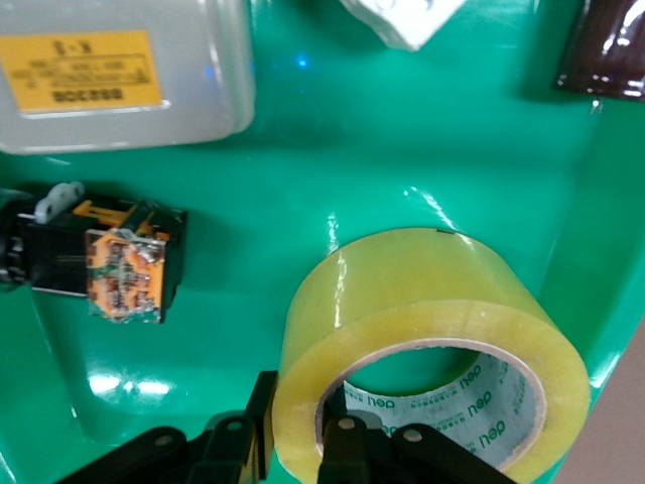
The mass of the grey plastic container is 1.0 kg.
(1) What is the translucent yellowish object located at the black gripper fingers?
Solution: It is a roll of adhesive tape.
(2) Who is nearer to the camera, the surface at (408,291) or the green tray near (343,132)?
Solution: The surface at (408,291)
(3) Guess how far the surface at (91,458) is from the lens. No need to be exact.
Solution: 20 centimeters
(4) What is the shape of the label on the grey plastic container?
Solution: The label is rectangular.
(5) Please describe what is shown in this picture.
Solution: A black gripper is positioned at a roll of yellowish tape in a green tray that also holds a grey plastic container, a black and orange component, and partly visible white and dark brown objects.
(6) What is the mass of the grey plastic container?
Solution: 1.0 kg
